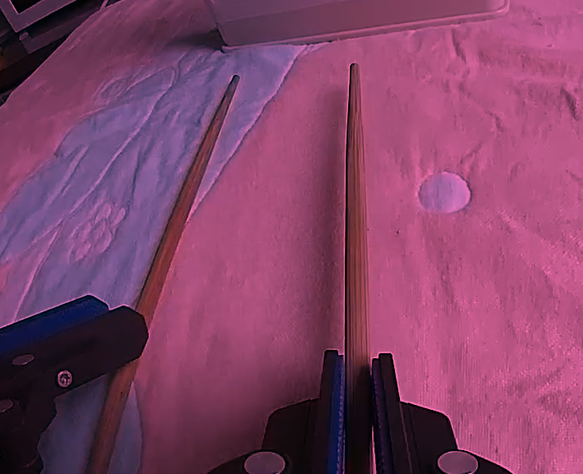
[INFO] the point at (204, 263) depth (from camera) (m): 0.199
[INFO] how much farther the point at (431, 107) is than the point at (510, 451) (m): 0.099
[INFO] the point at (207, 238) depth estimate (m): 0.209
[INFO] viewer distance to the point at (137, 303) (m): 0.195
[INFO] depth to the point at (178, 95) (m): 0.312
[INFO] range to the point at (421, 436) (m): 0.088
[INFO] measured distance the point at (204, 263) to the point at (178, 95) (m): 0.156
